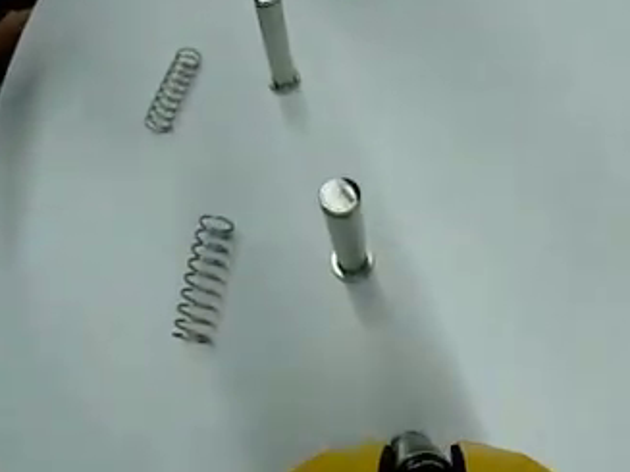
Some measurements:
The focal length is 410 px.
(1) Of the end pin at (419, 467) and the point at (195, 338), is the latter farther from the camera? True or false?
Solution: True.
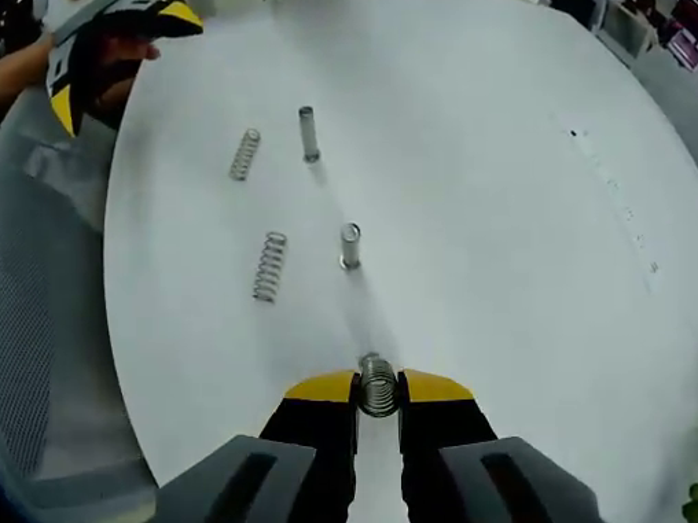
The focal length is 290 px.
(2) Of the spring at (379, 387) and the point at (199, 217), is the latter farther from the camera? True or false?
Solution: True.
